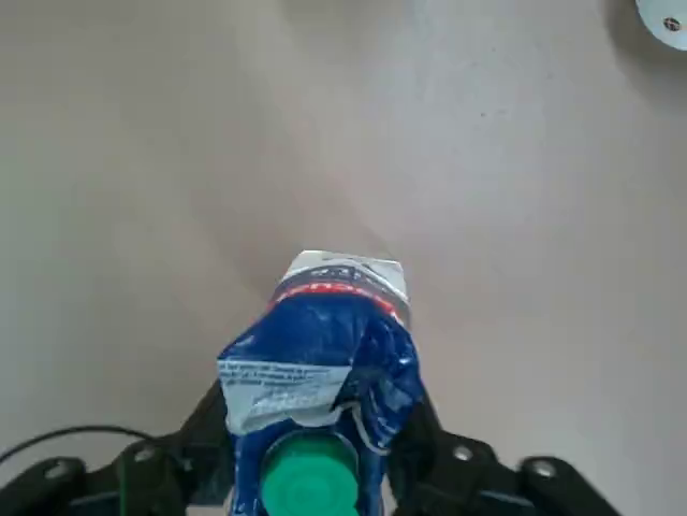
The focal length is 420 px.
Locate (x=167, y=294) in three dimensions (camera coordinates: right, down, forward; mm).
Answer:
(-138, 24, 320)

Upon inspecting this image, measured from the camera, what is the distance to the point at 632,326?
0.31 meters

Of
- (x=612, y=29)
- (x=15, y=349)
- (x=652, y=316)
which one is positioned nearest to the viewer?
(x=612, y=29)

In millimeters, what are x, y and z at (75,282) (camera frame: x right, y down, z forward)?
(-211, 15, 321)

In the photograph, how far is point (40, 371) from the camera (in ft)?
1.09

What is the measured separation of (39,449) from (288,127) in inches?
13.18

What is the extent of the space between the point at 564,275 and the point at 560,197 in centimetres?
5.8

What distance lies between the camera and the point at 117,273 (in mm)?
319

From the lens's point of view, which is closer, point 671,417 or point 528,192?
point 528,192

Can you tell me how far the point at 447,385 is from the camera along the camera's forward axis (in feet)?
1.06

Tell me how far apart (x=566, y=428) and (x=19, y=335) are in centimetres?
44.1

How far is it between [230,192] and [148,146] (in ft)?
0.23

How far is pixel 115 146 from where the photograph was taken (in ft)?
1.00

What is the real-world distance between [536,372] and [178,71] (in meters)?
0.35

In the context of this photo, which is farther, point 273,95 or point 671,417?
point 671,417

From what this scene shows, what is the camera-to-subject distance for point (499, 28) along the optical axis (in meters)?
0.28

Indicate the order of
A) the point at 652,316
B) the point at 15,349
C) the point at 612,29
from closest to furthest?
the point at 612,29
the point at 652,316
the point at 15,349

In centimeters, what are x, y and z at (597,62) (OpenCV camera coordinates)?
(17.4, -13.9, 28.6)

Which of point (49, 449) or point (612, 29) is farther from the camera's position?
point (49, 449)

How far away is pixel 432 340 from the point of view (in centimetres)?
31.8

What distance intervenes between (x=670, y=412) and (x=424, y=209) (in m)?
0.25

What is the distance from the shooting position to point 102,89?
0.30m

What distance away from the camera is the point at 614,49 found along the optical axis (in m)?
0.28
